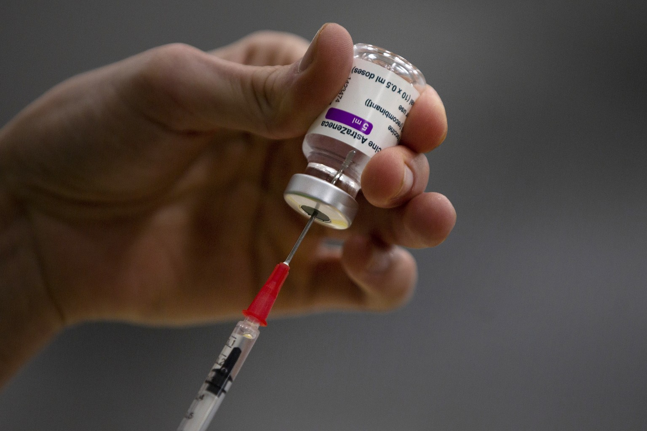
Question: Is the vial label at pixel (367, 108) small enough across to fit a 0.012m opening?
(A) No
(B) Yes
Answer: A

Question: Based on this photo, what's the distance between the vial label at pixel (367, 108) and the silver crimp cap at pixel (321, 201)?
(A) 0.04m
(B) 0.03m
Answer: B

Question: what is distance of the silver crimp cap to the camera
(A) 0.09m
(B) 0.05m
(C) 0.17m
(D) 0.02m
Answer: C

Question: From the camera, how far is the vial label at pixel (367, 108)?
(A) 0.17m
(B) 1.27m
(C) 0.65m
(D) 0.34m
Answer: A

